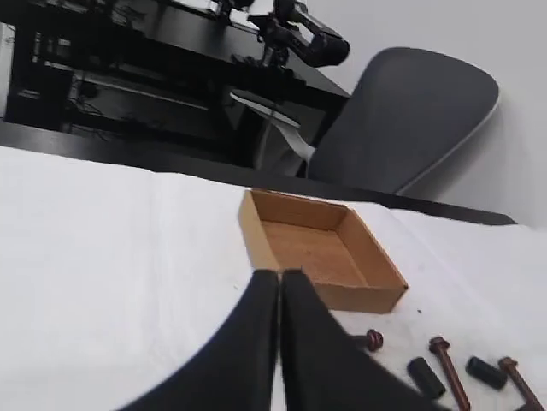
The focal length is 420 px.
1. Given the spot at (460, 329) and the spot at (104, 89), return the one farther from the camera.
the spot at (104, 89)
2. Between the spot at (163, 66) and the spot at (383, 224), which is nearer the lens?
the spot at (383, 224)
3. what is distance between the spot at (460, 329) and the spot at (250, 193)
11.0 inches
4. Please tell me the depth of the spot at (324, 13) as seen from the camera.
72.3 inches
